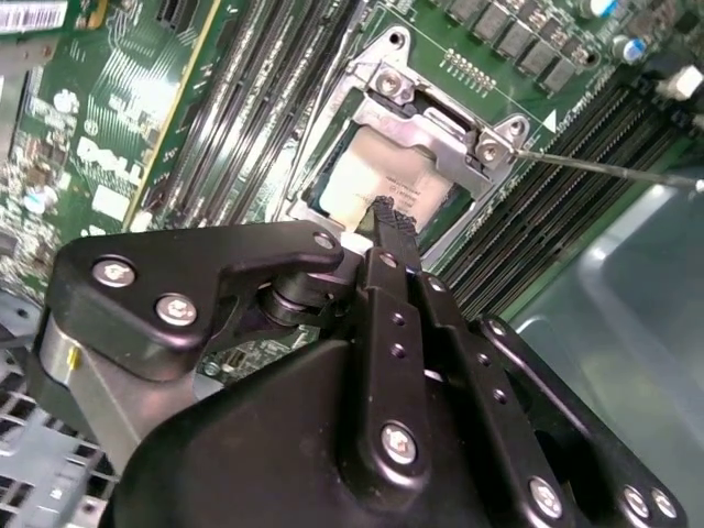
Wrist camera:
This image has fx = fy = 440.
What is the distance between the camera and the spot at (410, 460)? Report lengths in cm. Around 6.1 cm
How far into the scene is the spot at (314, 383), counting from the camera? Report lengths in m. Around 0.075 m
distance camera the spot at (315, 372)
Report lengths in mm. Around 78 mm
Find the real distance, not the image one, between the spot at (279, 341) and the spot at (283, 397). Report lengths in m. Around 0.157 m
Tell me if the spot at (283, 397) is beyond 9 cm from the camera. Nope
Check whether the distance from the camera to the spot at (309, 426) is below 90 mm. Yep
